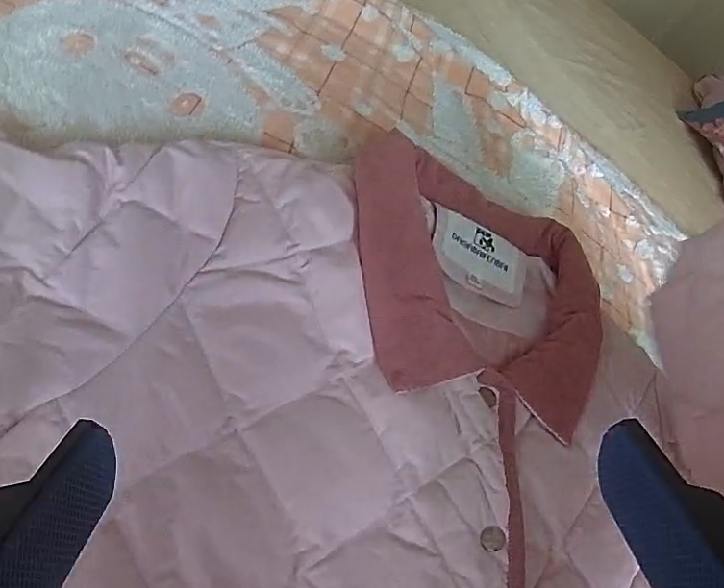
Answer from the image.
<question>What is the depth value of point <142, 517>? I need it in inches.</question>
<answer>roughly 8.4 inches</answer>
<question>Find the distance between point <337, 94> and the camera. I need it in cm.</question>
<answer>roughly 48.1 centimetres</answer>
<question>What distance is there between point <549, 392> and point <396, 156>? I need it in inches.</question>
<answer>roughly 7.7 inches</answer>
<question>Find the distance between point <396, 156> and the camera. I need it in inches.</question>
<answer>roughly 15.9 inches</answer>
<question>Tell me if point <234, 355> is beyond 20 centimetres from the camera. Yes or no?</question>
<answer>yes</answer>
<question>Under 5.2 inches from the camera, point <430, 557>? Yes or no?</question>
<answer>no</answer>
